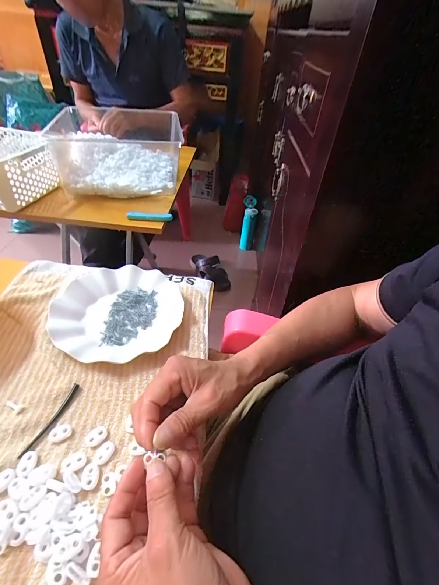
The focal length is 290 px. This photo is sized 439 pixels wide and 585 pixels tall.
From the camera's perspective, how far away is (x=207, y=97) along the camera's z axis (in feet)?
4.665

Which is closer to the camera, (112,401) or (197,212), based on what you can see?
(112,401)

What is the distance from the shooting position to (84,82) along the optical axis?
1142 millimetres

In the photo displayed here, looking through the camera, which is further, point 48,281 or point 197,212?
point 197,212

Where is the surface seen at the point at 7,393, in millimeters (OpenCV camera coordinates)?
(-250, 119, 341)

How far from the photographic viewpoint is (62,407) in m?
0.330

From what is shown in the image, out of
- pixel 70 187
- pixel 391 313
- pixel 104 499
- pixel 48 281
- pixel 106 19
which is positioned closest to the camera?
pixel 104 499

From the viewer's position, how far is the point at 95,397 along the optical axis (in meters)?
0.344

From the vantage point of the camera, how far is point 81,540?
0.803ft

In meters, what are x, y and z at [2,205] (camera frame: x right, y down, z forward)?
(-0.468, -0.189, 0.622)

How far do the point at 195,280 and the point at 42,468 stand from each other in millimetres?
327

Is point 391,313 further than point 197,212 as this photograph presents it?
No

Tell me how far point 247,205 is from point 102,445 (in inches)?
50.74

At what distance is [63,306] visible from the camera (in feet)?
1.379

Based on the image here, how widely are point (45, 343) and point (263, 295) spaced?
1.067 meters

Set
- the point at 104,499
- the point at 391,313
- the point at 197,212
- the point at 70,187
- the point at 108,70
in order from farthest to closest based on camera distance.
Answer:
the point at 197,212
the point at 108,70
the point at 70,187
the point at 391,313
the point at 104,499

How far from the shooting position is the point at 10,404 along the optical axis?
329mm

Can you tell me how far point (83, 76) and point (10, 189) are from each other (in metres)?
0.807

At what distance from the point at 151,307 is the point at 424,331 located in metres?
0.348

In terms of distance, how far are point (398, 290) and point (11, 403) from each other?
0.449 meters

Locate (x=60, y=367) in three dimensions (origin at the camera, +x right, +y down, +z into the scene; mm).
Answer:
(-204, 96, 370)

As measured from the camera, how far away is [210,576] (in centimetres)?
17.9

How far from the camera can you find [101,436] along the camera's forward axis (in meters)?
0.309
